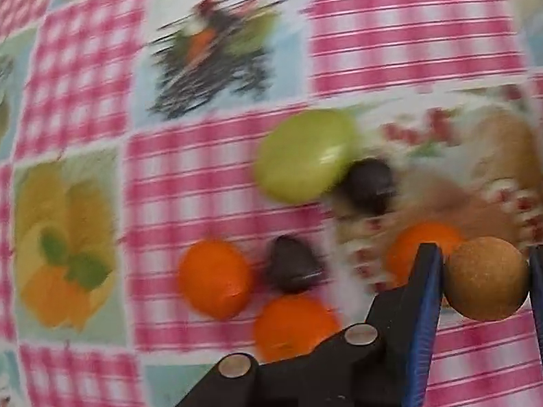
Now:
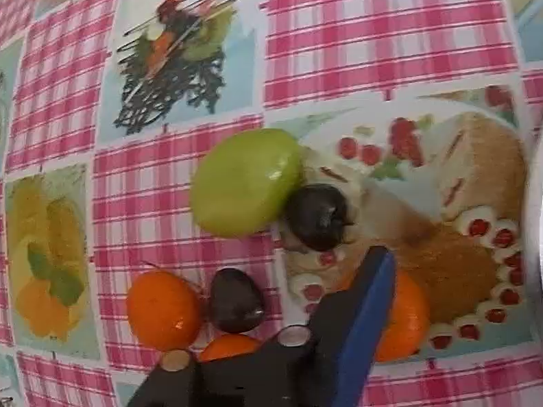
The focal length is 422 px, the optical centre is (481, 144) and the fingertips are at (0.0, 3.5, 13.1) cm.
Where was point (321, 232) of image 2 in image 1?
[376, 197]
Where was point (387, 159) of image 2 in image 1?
[425, 141]
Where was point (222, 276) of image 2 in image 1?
[280, 242]
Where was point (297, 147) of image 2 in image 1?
[351, 128]
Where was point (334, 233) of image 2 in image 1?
[384, 201]
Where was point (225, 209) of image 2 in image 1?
[293, 176]
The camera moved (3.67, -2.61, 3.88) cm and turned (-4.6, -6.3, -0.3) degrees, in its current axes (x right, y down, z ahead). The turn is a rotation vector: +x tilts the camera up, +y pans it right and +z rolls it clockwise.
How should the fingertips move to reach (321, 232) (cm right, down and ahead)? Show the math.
Match in image 1: (376, 197)
Lens distortion: too large to triangulate
Estimated depth ≈ 15.5 cm
Right of the camera ≈ -6.3 cm
Down from the camera ≈ 3.5 cm
Offset = (right, down, depth) − fingertips = (-6.3, 3.5, 15.5) − (0.0, 3.5, 13.1) = (-6.3, 0.0, 2.4) cm
Between the fingers? no
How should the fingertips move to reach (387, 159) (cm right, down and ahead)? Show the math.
Match in image 1: (425, 141)
Lens distortion: small
Without the rotation = (425, 141) rotated by (4.6, 6.3, 0.3) degrees = (472, 107)
Parallax in x = 472 − 387 = 85 px
Pixels from centre = 472 − 481 = -9 px
Depth = (focal length × move right − pixels from centre × move ahead) ÷ parallax = (422 × 3.67 − (-9) × 3.88) ÷ 85 = (1548.74 − (-34.92)) ÷ 85 = 1583.66 ÷ 85 = 18.6 cm
Right of the camera = (x − centre x) × depth ÷ focal length = (387 − 481) × 18.6 ÷ 422 = -4.1 cm
Down from the camera = (y − centre y) × depth ÷ focal length = (159 − 144) × 18.6 ÷ 422 = 0.7 cm
Offset = (right, down, depth) − fingertips = (-4.1, 0.7, 18.6) − (0.0, 3.5, 13.1) = (-4.1, -2.8, 5.5) cm
Between the fingers? no
